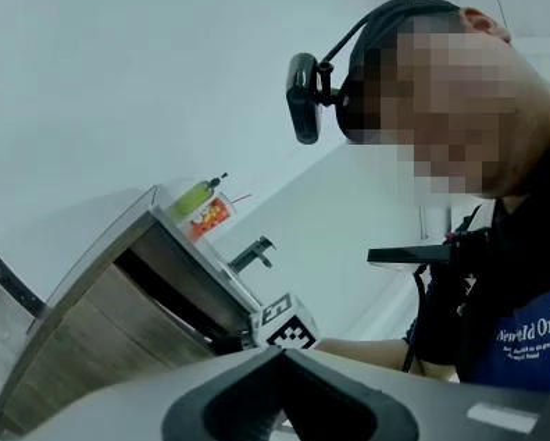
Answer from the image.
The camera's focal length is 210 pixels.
Guess how far the surface at x=186, y=217 is from the lens.
A: 61.7 cm B: 90.6 cm
-> A
Which of the surface at x=290, y=337 and the surface at x=215, y=199 is at the front, depth-wise?
A: the surface at x=290, y=337 B: the surface at x=215, y=199
-> A
Quick one: depth of the surface at x=284, y=188?
A: 192.7 cm B: 106.1 cm C: 349.7 cm
-> B
How much further away from here is the surface at x=284, y=245 than the surface at x=150, y=331?
A: 44.0 cm B: 88.4 cm C: 21.9 cm
-> B
I want to know how far the surface at x=102, y=131 is from the camera.
A: 83.3 cm B: 55.5 cm
-> B
Now find how far the surface at x=102, y=131 is from the surface at x=186, y=217.
A: 84.7 cm B: 41.0 cm
-> B
What's the distance between the surface at x=284, y=245 and the surface at x=215, y=199?
A: 58.0 cm B: 30.1 cm C: 15.7 cm
-> A
